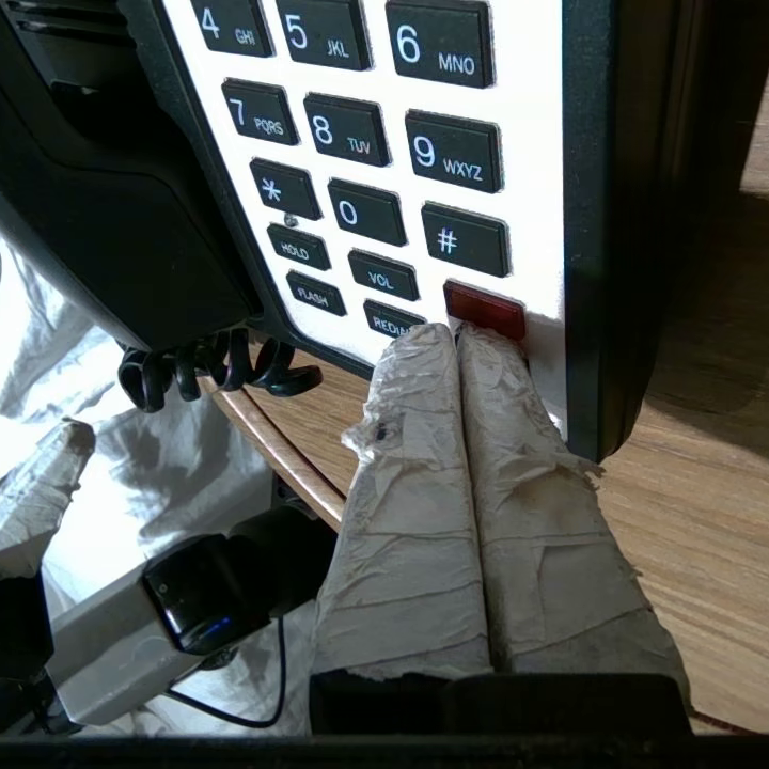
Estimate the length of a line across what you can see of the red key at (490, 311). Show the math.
Real size ~ 1.6 cm
Opposite edges: (444, 294), (526, 325)
Size in the image = sqrt((526 - 444)**2 + (325 - 294)**2) = 88 px
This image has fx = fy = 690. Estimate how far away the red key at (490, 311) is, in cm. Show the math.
Depth = focal length * real size / size in the image = 690 * 1.6 / 88 = 12.5 cm
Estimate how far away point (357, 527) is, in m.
0.08
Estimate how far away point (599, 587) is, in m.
0.07
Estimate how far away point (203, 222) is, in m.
0.15
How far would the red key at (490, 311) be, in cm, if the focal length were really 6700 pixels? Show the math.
Depth = focal length * real size / size in the image = 6700 * 1.6 / 88 = 121.8 cm
